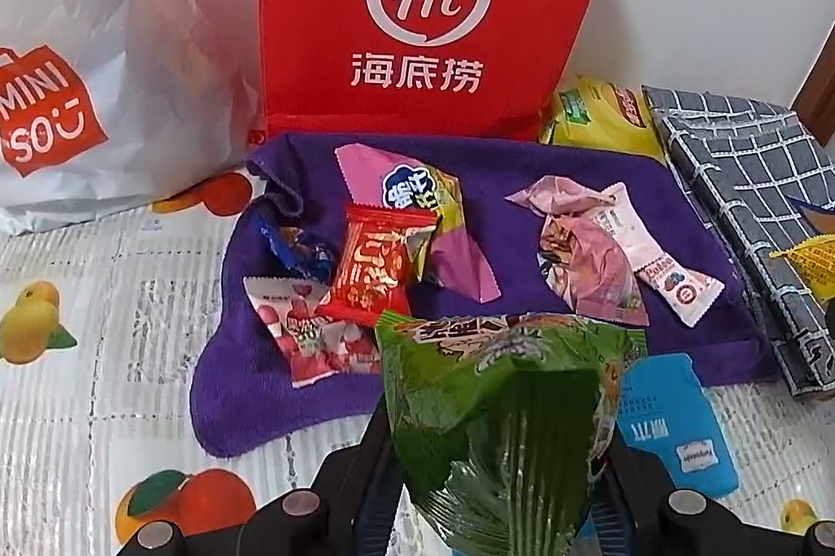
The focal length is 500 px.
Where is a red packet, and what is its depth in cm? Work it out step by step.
Location: (375, 269)
Endpoints: (362, 326), (393, 210)
Apparent size = √((393 − 362)² + (326 − 210)²) = 120 px
Real size ≈ 6.7 cm
Distance = focal length × real size ÷ apparent size = 500 × 6.7 ÷ 120 = 27.9 cm
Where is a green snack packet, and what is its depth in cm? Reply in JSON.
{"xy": [510, 432], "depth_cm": 7.3}
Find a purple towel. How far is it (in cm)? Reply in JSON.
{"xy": [257, 391], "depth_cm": 22.1}
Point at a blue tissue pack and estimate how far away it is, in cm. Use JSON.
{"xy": [673, 432], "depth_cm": 23.1}
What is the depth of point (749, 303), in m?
0.377
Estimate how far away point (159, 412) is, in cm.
23.0
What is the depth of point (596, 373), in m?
0.069
